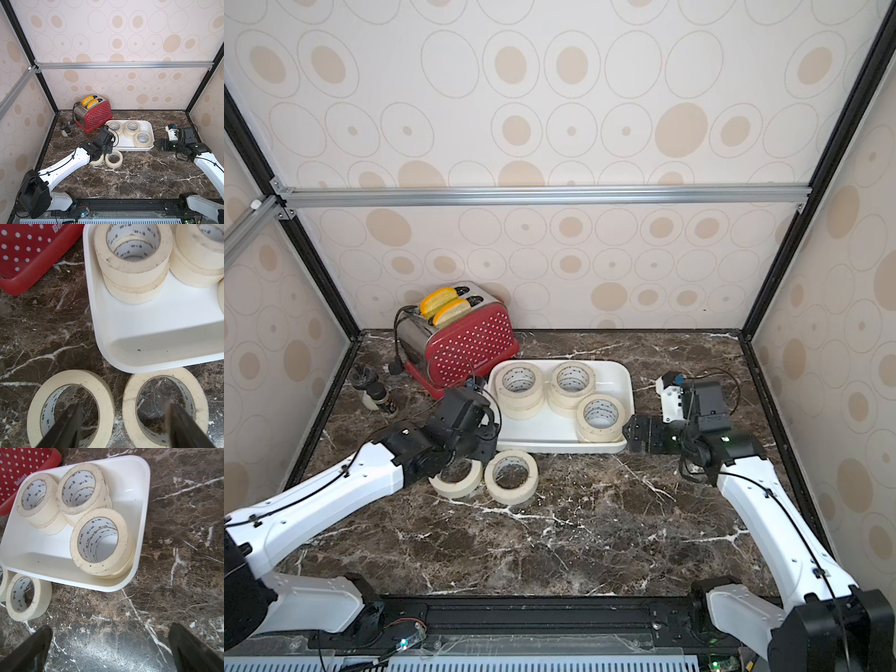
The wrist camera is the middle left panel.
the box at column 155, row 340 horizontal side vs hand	right
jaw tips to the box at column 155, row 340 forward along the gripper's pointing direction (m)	0.16
